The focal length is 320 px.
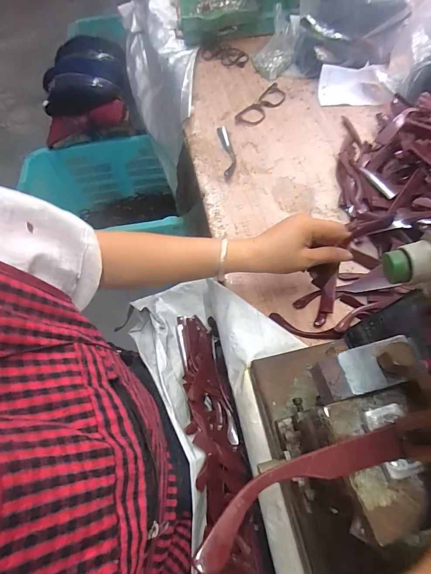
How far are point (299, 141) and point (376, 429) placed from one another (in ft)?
1.891

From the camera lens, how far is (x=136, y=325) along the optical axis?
54.9 centimetres

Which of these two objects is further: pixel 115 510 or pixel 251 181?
pixel 251 181

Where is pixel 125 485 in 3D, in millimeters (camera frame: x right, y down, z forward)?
(-65, 143, 228)

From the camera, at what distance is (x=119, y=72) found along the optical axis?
1.203 meters

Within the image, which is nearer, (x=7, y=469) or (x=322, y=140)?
(x=7, y=469)

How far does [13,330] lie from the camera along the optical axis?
0.231 meters

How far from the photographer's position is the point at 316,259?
0.384 meters

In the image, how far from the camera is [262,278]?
478mm

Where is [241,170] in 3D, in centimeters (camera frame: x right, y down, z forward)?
(4.9, -21.6, 59.0)

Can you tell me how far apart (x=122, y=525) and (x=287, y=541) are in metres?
0.208

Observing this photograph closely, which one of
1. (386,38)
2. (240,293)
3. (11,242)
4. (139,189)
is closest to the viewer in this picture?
(11,242)

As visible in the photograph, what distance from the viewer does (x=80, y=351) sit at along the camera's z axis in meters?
0.276

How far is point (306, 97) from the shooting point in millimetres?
686

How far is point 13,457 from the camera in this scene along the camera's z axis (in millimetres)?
170

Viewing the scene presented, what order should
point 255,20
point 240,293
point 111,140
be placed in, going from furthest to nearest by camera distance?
point 111,140
point 255,20
point 240,293

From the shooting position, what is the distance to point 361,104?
663mm

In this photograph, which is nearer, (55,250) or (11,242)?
(11,242)

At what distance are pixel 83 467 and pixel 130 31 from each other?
4.668 feet

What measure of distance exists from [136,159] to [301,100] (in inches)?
35.86

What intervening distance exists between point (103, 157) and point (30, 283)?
1317 mm

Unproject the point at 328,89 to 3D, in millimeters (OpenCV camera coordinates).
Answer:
(242, -424, 682)

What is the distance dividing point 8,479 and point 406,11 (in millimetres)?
914
